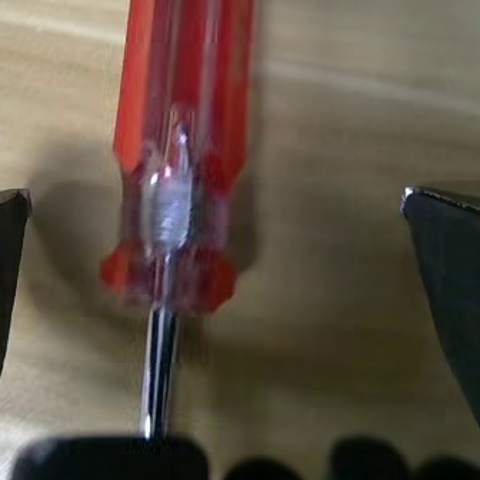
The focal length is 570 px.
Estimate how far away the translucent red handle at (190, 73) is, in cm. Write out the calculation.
Real span ≈ 2.3 cm
Opposite edges: (125, 68), (249, 79)
Span in pixels = sqrt((249 - 125)^2 + (79 - 68)^2) = 124 px
Distance = focal length * real span / span in pixels = 570 * 2.3 / 124 = 10.6 cm
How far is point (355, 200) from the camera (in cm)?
10.8
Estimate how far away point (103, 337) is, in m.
0.105
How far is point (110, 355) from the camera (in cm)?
10.3
